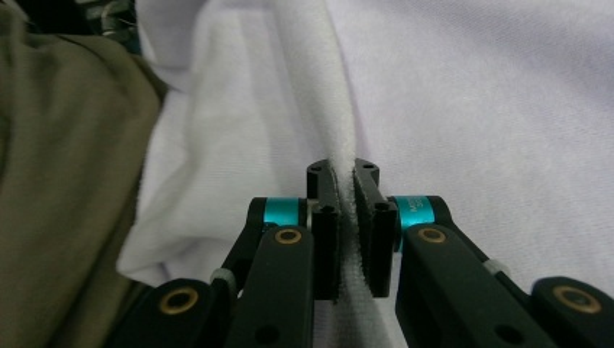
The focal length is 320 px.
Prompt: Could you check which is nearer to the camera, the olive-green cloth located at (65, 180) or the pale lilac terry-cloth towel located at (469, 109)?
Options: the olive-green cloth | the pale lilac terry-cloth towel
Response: the pale lilac terry-cloth towel

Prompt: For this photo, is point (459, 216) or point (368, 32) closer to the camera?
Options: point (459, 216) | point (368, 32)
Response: point (459, 216)

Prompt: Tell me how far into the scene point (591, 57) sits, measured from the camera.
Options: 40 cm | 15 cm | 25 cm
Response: 15 cm

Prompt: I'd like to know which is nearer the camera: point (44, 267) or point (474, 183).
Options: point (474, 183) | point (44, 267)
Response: point (474, 183)

